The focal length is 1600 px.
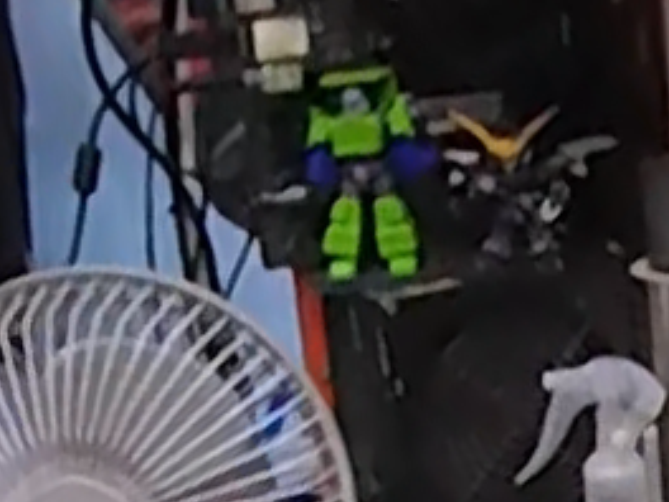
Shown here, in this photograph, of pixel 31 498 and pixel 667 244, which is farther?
pixel 667 244

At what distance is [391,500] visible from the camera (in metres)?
0.83

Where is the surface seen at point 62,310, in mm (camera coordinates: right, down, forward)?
(-109, 24, 654)

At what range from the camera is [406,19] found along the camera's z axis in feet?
2.75

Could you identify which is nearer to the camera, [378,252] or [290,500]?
[290,500]

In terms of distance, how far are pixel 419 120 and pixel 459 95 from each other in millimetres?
50

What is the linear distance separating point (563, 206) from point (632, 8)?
117 millimetres

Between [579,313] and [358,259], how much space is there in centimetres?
11.9

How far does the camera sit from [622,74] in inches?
33.52

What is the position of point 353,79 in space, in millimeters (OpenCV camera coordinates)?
(10, -87, 823)

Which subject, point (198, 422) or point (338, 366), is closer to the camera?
point (198, 422)

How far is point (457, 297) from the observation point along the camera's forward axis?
31.84 inches

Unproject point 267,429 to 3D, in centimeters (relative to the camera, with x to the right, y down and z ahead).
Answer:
(-2.7, 7.2, 64.7)

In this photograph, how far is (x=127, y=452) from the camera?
643 mm

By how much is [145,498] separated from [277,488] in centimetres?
5.3

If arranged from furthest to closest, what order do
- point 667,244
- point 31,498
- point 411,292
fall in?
point 411,292 → point 667,244 → point 31,498

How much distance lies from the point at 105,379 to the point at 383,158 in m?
0.23

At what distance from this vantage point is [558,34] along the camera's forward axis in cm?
85.6

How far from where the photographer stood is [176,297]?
0.64 metres

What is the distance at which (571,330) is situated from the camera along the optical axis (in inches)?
32.80

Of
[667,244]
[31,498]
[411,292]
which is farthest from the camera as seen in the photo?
[411,292]

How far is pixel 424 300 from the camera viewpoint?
0.81m

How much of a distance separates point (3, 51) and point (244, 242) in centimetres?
48.8
